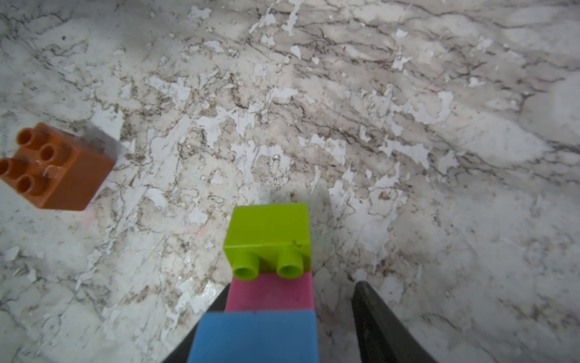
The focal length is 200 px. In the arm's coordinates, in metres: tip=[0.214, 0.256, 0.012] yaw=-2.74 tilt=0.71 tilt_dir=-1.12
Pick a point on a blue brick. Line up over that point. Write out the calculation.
Blue brick: at (242, 330)
Where the gripper would land: (293, 292)
Error right in the picture ≈ -0.011 m
Error up in the picture ≈ 0.002 m
Picture right, in the arm's axes = (cos(yaw), sin(yaw)) = (cos(-2.74), sin(-2.74)) = (-0.920, -0.391)
Picture up, in the arm's axes = (-sin(yaw), cos(yaw)) = (0.391, -0.920)
Move = error right · picture right + error up · picture up = -0.011 · (-0.920, -0.391) + 0.002 · (0.391, -0.920) = (0.011, 0.002) m
Goal = tip + move = (0.214, 0.256) + (0.011, 0.002) = (0.225, 0.258) m
Length of the move = √(0.011² + 0.002²) = 0.011 m
Lined up before the move (within 0.02 m)? 0.011 < 0.02, so yes
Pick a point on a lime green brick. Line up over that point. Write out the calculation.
Lime green brick: at (266, 245)
Where the gripper would land: (293, 292)
Error right in the picture ≈ -0.008 m
Error up in the picture ≈ 0.023 m
Picture right, in the arm's axes = (cos(yaw), sin(yaw)) = (cos(-2.74), sin(-2.74)) = (-0.920, -0.391)
Picture up, in the arm's axes = (-sin(yaw), cos(yaw)) = (0.391, -0.920)
Move = error right · picture right + error up · picture up = -0.008 · (-0.920, -0.391) + 0.023 · (0.391, -0.920) = (0.016, -0.018) m
Goal = tip + move = (0.214, 0.256) + (0.016, -0.018) = (0.230, 0.238) m
Length of the move = √(0.016² + (-0.018)²) = 0.024 m
Lined up before the move (within 0.02 m)? 0.024 ≥ 0.02, so no
